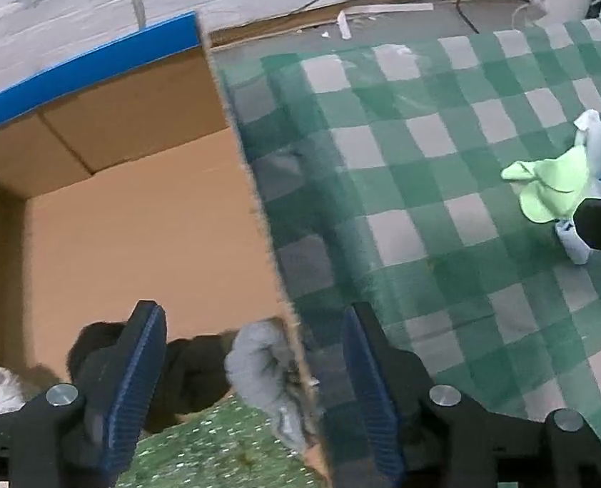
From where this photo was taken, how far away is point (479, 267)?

That's 0.264 meters.

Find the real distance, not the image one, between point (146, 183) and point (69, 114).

Straight line: 0.079 meters.

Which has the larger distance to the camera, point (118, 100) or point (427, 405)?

Point (118, 100), I'd say.

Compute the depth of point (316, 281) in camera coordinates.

That's 0.262 meters.

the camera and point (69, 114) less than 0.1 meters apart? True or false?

false

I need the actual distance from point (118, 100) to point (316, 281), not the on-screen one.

I get 0.171 meters.

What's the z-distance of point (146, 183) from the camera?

0.307 meters.

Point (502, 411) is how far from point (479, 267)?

Around 0.092 meters.

